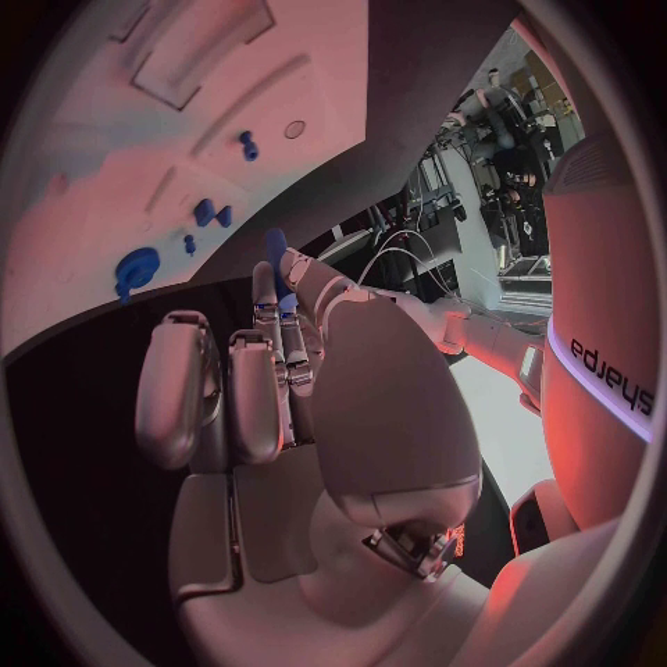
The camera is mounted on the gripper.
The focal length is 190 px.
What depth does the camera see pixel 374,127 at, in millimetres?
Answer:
195mm
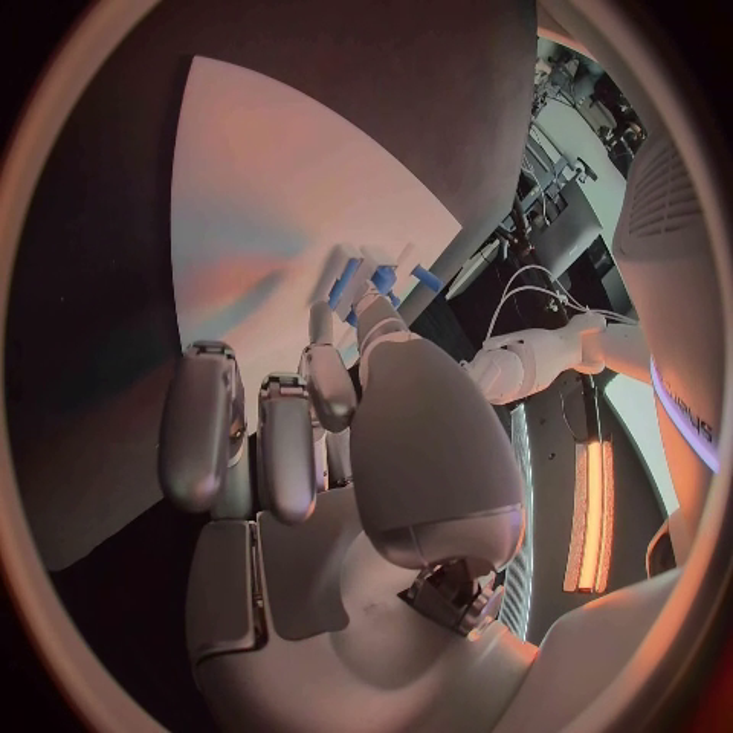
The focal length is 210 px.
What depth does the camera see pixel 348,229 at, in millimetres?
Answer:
135mm
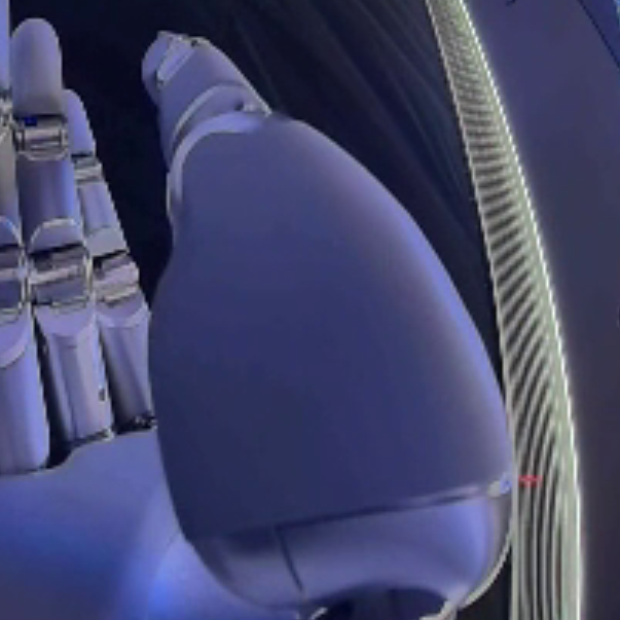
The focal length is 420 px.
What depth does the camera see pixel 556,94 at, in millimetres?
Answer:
1732mm
